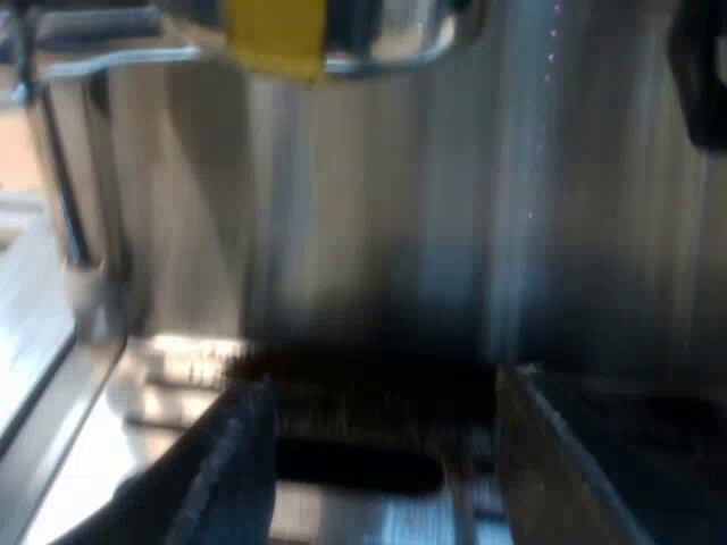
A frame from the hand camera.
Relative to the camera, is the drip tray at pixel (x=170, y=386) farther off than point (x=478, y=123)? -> Yes
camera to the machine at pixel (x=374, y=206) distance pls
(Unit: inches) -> 8.5 in
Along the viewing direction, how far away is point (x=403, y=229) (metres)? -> 0.219 m
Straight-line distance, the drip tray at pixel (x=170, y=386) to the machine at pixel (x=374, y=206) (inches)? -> 3.6 in
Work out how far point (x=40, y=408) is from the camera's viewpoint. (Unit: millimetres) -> 232 mm
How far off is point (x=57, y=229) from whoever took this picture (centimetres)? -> 21.7 cm
